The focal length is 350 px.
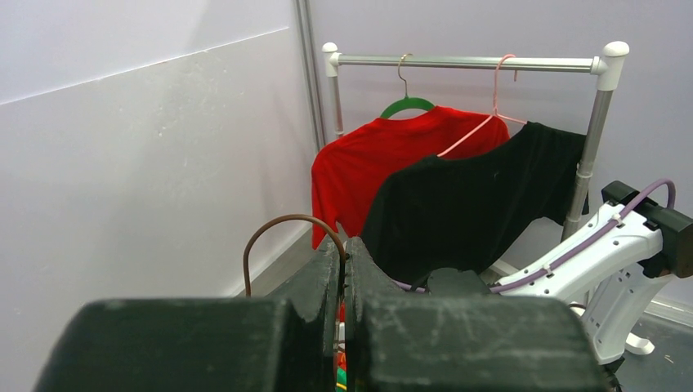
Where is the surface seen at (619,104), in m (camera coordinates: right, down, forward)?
(0.509, -0.176, 0.652)

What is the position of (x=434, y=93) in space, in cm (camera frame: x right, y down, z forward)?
(20.9, -24.9, 83.6)

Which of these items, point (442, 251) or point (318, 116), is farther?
point (318, 116)

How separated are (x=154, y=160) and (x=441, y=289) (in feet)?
1.95

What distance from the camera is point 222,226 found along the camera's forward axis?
0.87m

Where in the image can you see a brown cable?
(288, 217)

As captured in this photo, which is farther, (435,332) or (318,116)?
(318,116)

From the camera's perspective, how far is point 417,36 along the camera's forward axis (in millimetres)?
788

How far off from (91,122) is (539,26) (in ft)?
2.67

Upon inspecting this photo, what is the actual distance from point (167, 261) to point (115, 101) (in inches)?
13.41

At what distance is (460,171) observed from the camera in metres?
0.66

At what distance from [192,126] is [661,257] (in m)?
0.80

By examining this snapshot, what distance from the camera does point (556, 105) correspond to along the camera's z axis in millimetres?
709

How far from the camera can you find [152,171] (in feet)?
2.25

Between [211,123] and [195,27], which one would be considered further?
[211,123]

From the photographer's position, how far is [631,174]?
69.8cm

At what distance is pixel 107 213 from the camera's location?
2.082 feet

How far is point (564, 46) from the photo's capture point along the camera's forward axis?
651mm
